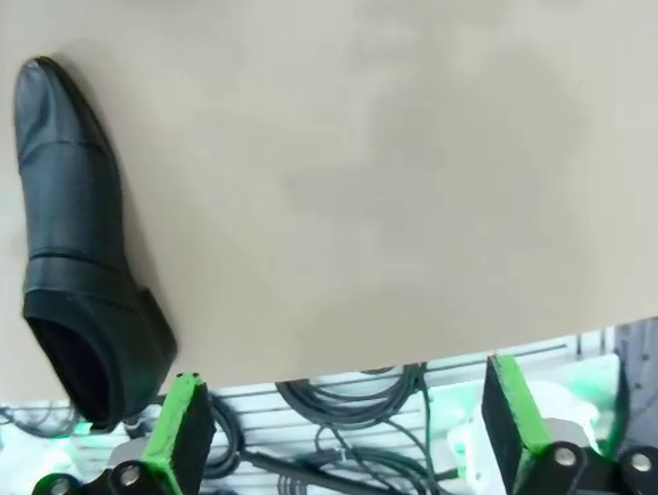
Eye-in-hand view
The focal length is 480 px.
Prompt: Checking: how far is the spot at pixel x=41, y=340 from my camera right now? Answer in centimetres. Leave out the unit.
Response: 29.3

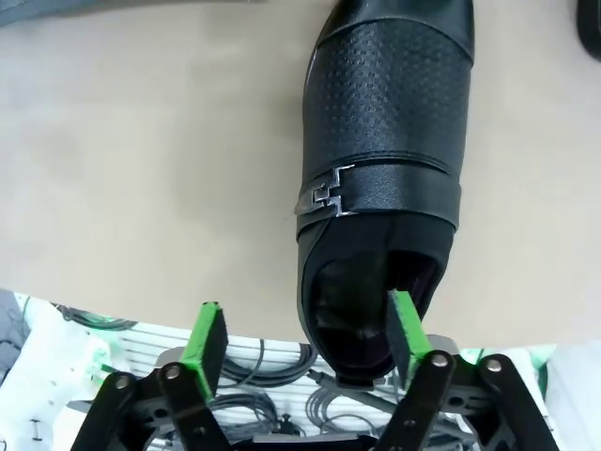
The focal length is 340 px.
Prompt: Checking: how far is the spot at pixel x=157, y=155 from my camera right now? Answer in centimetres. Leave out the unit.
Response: 21.9

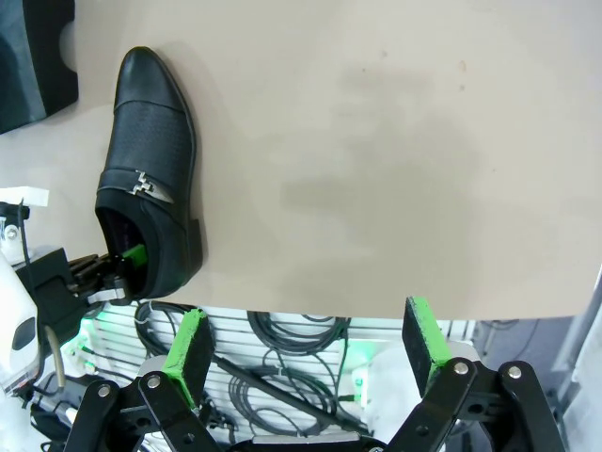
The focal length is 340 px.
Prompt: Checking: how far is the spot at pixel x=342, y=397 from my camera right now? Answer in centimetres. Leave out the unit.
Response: 58.9

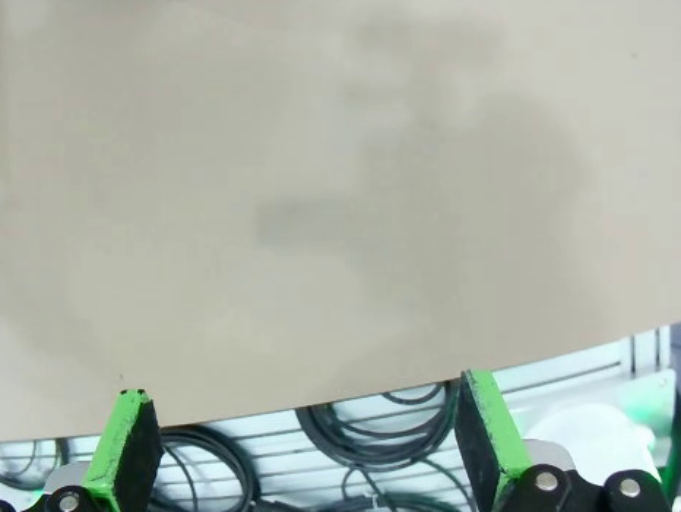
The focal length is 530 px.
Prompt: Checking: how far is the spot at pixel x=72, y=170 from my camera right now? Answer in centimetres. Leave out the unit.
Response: 33.4

